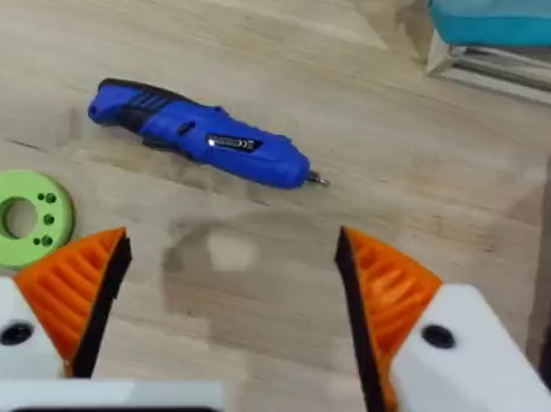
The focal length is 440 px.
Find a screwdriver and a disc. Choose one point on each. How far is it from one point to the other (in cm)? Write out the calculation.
Screwdriver: pixel (204, 133), depth ≈ 38.0 cm
Disc: pixel (19, 217), depth ≈ 41.2 cm
Gap across the image ≈ 18.8 cm
Depth gap = 41.2 - 38.0 = 3.2 cm
Distance = √(gap across the image² + depth gap²) = √(18.8² + 3.2²) = 19.1 cm
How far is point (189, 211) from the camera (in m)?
0.421
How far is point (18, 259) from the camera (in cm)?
39.1
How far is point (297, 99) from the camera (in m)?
0.433
